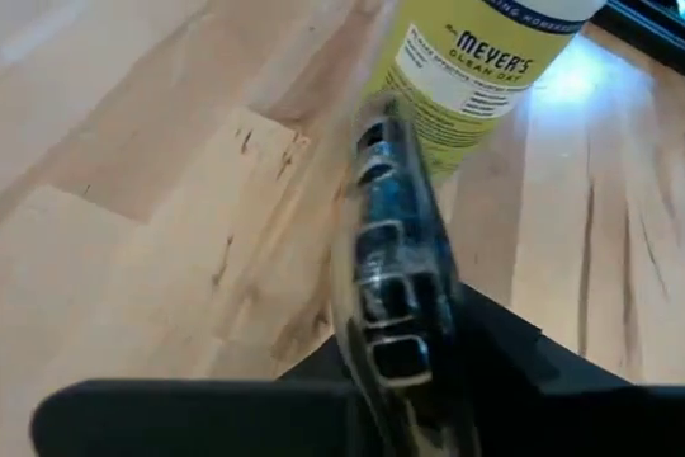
Needed: the hand-frame displacement taking the fingertips to the yellow-green label. Use inches. Just the number. Positive means right and down and forward.
1.0, -2.7, 3.1
